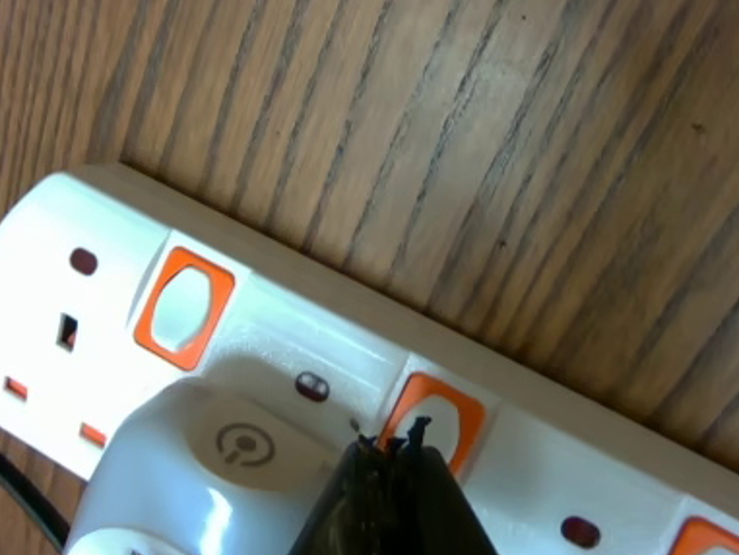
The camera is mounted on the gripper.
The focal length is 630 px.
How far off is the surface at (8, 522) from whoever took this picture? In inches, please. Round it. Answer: It's 8 in away.
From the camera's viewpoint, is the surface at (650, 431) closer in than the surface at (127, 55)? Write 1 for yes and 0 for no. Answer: 1
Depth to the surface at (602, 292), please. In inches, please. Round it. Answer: That's 5 in.
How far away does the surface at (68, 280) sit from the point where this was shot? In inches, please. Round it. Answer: Around 5 in.
